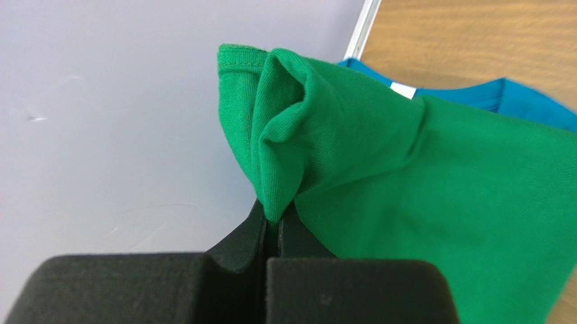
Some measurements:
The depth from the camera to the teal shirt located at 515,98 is 221 mm.
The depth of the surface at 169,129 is 256 mm.
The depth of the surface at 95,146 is 222 mm.
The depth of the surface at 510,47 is 230 mm.
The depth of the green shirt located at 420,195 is 236 mm.
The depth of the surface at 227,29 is 255 mm.
